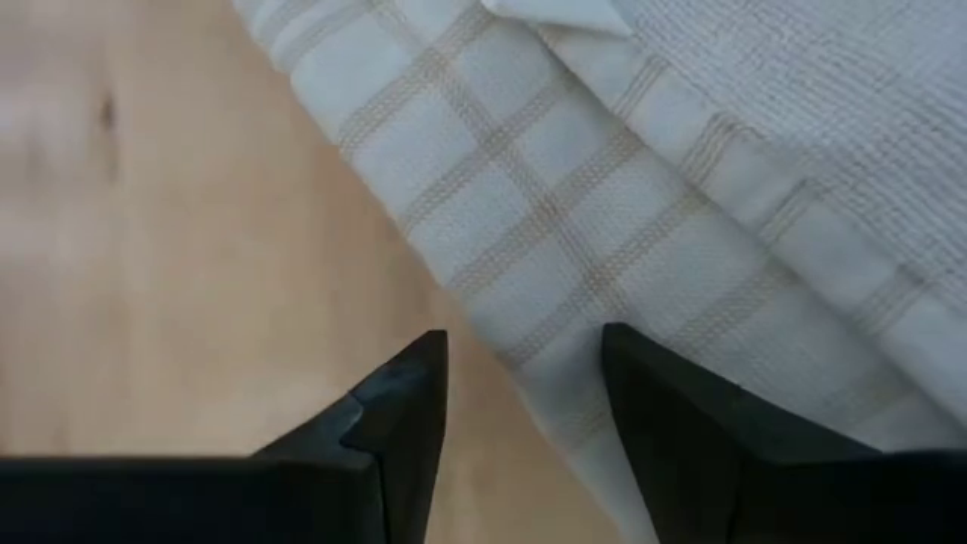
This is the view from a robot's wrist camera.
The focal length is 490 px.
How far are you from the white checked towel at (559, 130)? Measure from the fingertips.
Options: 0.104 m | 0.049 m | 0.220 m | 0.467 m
0.049 m
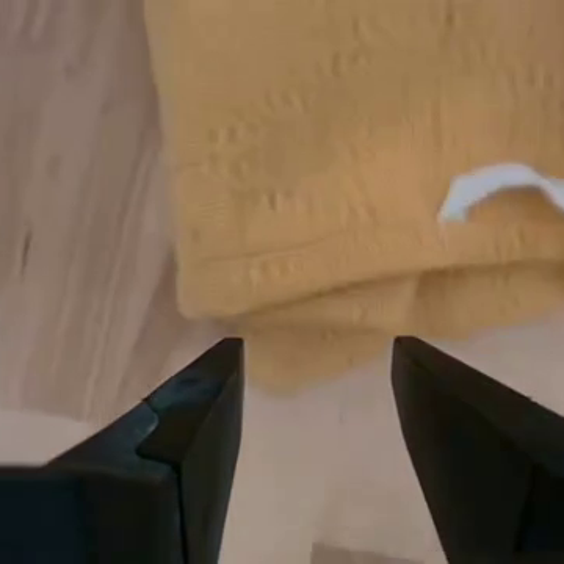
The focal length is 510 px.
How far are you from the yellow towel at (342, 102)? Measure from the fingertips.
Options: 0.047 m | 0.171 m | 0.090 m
0.090 m
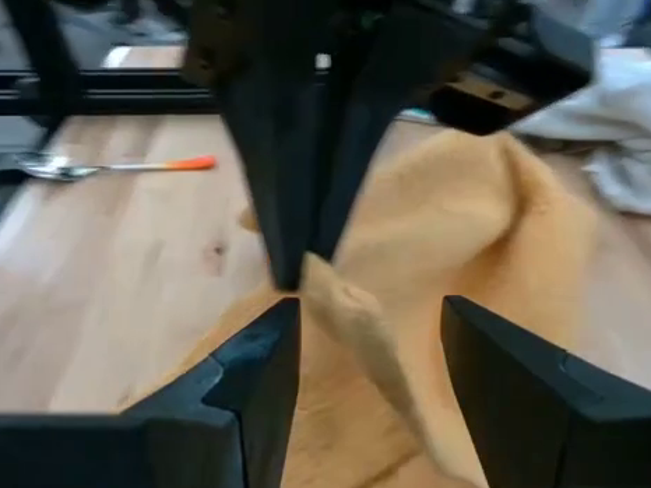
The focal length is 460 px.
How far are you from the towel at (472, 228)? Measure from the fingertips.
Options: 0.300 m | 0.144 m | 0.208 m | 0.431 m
0.208 m
